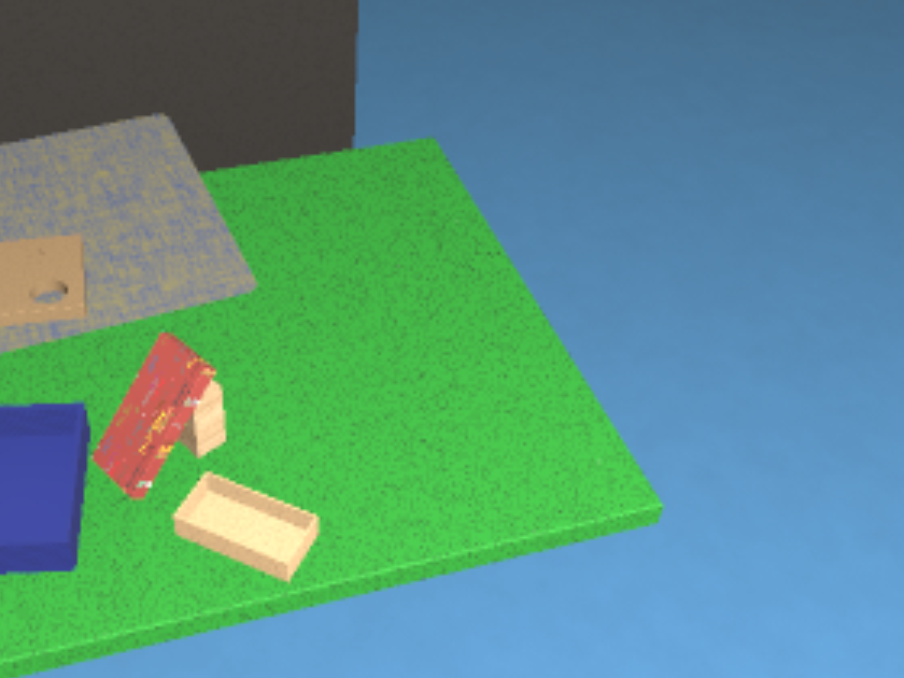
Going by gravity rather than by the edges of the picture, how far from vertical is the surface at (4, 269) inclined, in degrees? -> about 90°
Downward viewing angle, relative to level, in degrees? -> about 43°
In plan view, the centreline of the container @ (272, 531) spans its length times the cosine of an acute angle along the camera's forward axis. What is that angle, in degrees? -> about 72°
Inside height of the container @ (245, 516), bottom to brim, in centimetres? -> about 2.4 cm
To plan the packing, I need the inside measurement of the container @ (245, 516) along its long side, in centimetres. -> about 10.8 cm
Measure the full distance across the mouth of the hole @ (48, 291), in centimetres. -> about 3.9 cm
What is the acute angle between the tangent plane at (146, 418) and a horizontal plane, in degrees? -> about 48°
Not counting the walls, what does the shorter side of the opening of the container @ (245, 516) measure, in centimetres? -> about 5.3 cm
